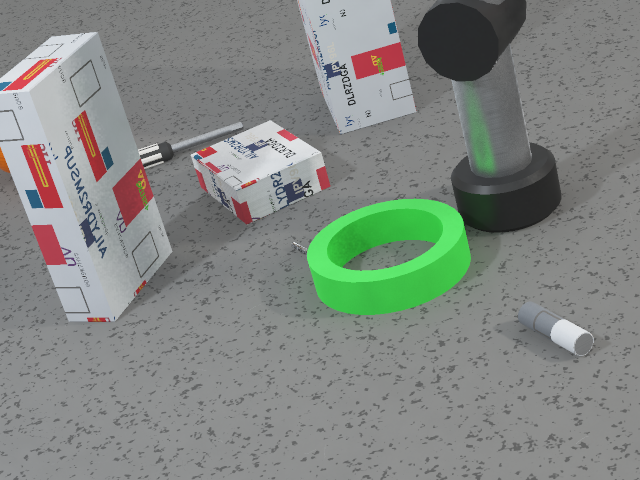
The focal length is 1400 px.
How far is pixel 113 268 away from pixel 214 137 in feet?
0.799

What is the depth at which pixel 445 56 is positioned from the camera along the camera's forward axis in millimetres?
859

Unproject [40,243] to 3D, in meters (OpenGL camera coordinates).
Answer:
(-0.184, -0.002, -0.917)

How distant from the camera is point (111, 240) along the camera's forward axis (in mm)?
929

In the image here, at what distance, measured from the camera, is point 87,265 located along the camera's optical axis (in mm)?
912

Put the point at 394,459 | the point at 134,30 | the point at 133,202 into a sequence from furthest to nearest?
the point at 134,30 → the point at 133,202 → the point at 394,459

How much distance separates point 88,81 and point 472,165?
256mm

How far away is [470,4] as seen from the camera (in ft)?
2.744

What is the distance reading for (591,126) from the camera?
1.011 m

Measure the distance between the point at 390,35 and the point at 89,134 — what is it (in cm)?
27.8

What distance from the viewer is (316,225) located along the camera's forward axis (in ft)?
3.221

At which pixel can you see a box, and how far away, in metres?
(81, 177), 0.900 metres

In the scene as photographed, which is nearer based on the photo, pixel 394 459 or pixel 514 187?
pixel 394 459

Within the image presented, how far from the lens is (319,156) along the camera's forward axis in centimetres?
101.6

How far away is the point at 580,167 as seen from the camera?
3.152ft

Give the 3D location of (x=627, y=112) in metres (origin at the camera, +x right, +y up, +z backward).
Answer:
(0.224, 0.093, -1.017)

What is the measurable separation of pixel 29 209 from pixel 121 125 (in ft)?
0.289

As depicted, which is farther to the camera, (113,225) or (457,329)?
(113,225)
